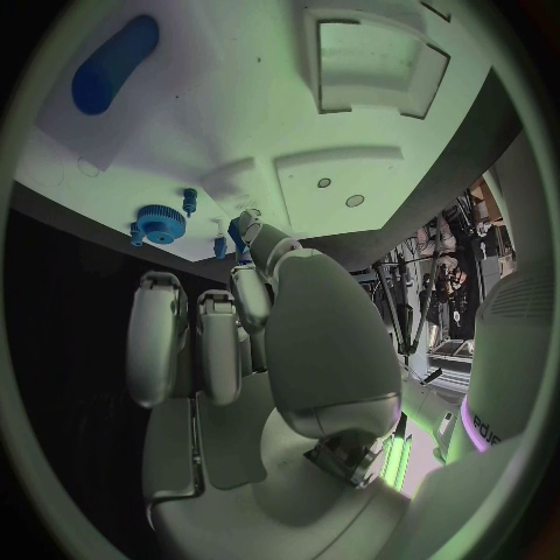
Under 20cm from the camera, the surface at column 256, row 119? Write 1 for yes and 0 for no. 1
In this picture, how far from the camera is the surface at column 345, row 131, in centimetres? I'd say 9.1cm.
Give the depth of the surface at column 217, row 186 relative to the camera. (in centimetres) That's 12.5cm.
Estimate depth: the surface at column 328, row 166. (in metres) The surface at column 328, row 166 sits about 0.114m away.
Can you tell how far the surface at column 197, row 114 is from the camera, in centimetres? That's 7.1cm.
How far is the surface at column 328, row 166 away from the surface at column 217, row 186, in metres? Around 0.096m.
